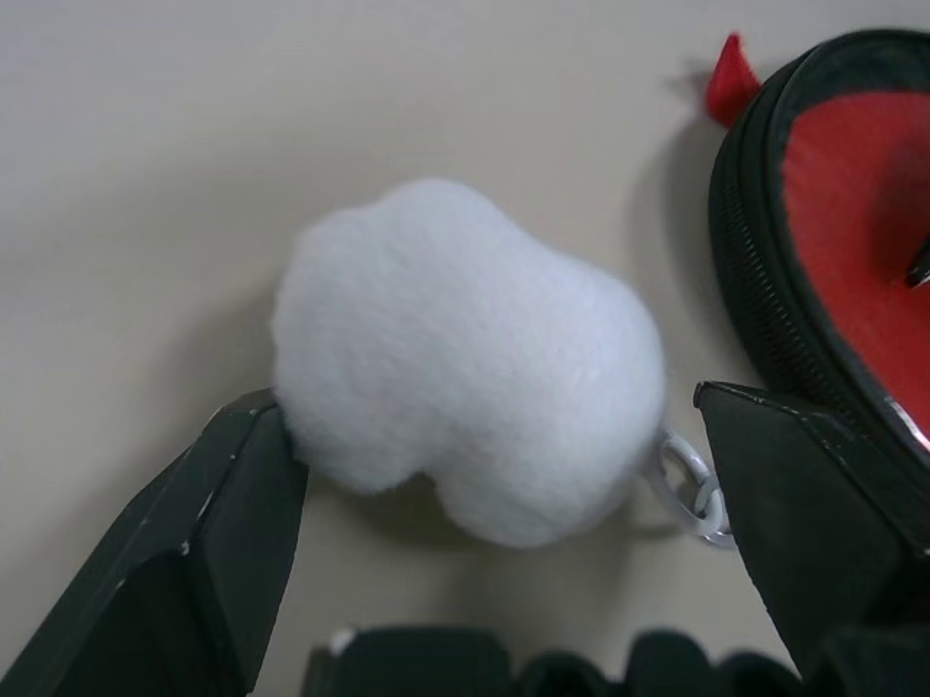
Question: open gripper how much for the pom-pom at <465, 378>?
Answer: Something like 4 cm.

